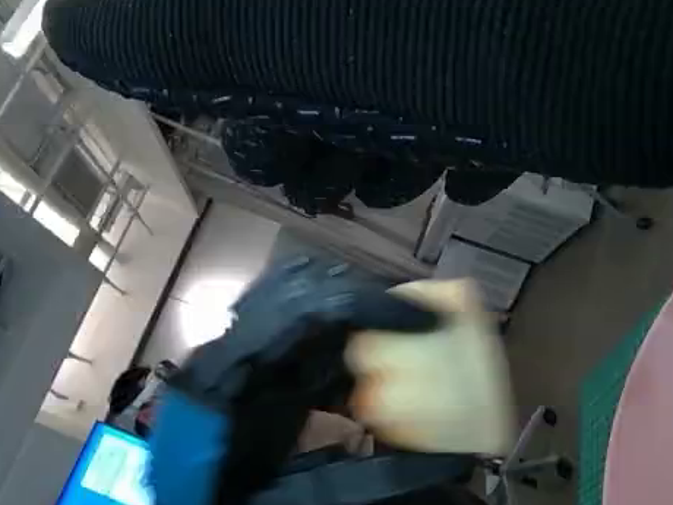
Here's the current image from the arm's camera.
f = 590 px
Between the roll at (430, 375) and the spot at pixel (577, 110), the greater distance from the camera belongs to the roll at (430, 375).
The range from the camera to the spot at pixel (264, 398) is 18.0 centimeters.
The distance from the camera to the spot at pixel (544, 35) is 6.8 centimeters.
